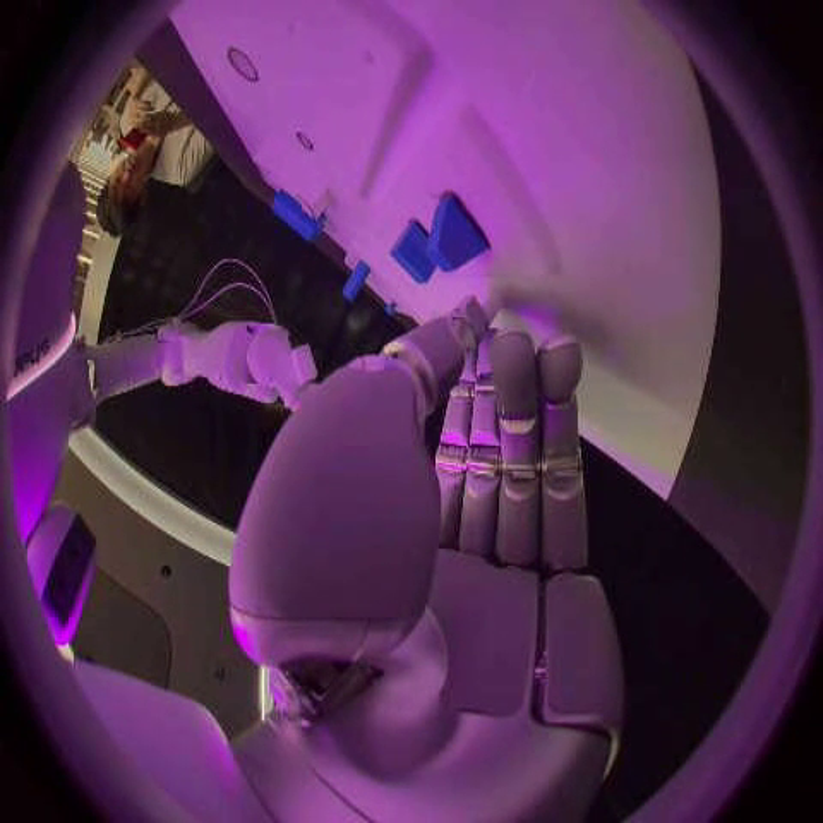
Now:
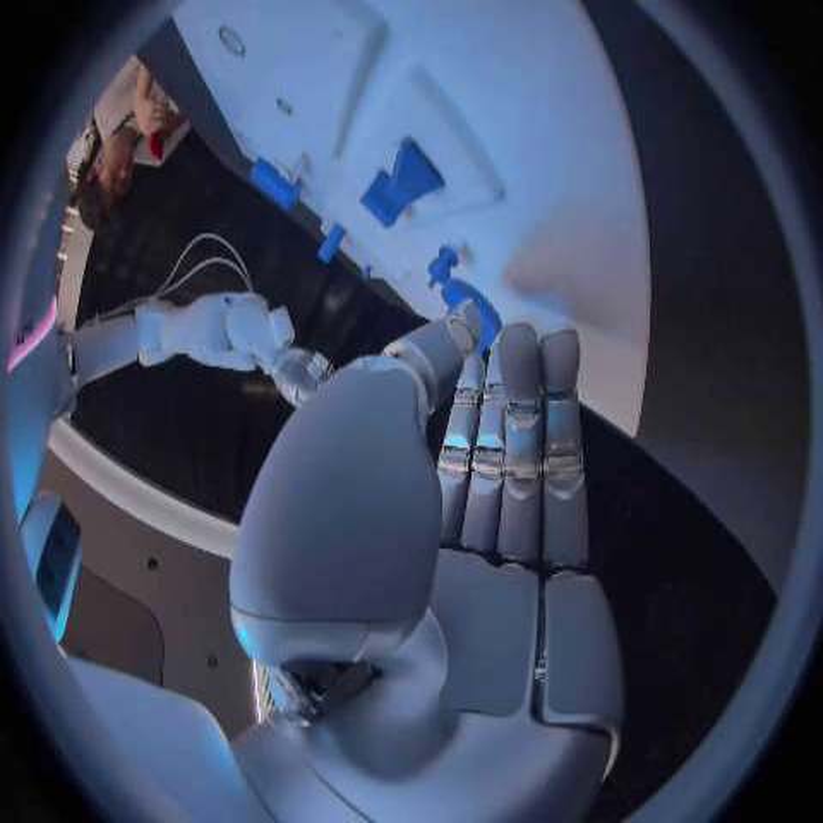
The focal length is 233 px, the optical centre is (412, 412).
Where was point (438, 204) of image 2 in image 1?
[480, 268]
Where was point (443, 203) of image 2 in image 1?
[486, 266]
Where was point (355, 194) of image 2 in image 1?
[385, 243]
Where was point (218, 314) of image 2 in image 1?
[240, 343]
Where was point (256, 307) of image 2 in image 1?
[278, 340]
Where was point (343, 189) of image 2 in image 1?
[370, 230]
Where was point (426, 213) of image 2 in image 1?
[465, 274]
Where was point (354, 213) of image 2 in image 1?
[382, 260]
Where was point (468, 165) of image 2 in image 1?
[522, 233]
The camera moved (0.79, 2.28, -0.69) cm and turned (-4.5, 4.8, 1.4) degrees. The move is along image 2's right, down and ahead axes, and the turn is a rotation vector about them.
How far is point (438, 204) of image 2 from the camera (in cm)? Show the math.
Match in image 1: (480, 268)
Lens distortion: too large to triangulate
Depth by eye ~ 10.0 cm
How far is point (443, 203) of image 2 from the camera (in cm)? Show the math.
Match in image 1: (486, 266)
Lens distortion: too large to triangulate
Depth by eye ~ 9.6 cm
